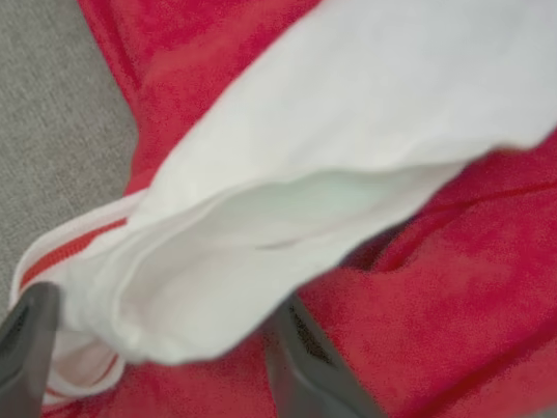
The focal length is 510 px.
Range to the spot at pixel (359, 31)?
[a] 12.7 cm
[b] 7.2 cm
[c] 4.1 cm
[a]
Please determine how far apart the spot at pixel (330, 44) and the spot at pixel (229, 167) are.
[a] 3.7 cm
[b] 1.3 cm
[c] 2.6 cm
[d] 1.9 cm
[a]
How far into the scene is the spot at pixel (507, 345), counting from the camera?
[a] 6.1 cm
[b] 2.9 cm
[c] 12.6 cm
[c]
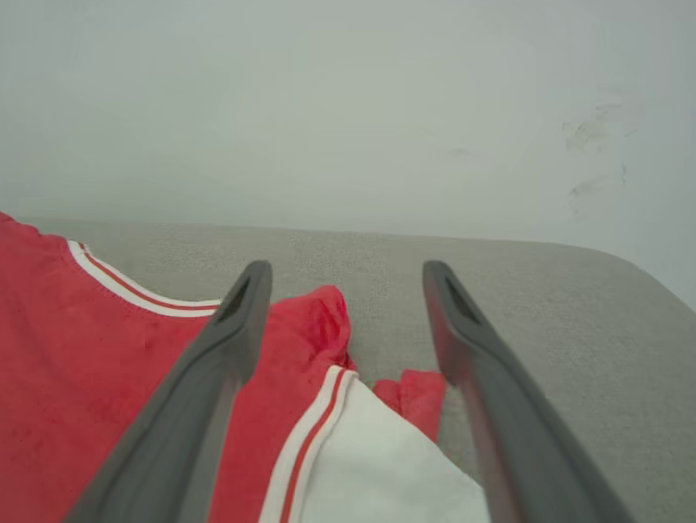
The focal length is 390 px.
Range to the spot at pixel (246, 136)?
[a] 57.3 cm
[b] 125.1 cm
[a]
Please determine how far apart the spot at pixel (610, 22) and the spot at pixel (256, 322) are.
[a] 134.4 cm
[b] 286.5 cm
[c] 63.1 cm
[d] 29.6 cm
[c]
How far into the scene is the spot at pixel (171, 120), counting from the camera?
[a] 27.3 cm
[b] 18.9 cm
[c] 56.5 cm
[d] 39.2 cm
[c]
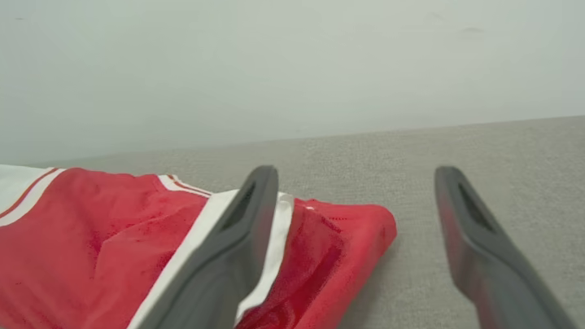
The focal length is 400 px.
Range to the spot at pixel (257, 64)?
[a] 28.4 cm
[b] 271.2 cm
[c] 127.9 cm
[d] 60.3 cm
[d]
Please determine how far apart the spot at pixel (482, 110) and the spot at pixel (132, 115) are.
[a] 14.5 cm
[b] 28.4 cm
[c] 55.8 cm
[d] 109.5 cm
[c]
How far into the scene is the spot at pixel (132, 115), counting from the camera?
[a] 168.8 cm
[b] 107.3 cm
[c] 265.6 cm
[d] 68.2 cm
[d]
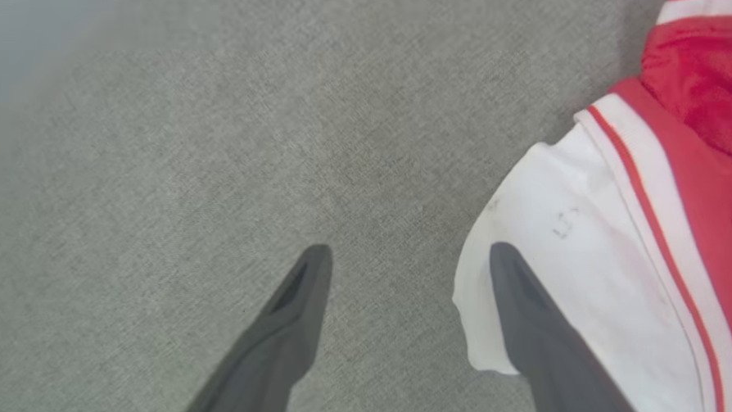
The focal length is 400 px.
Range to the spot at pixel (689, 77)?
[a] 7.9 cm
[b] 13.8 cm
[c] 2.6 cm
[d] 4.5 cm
[b]
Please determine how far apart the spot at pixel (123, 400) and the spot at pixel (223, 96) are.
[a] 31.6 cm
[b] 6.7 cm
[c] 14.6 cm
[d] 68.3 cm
[c]
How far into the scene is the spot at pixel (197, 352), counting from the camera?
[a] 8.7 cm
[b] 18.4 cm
[b]
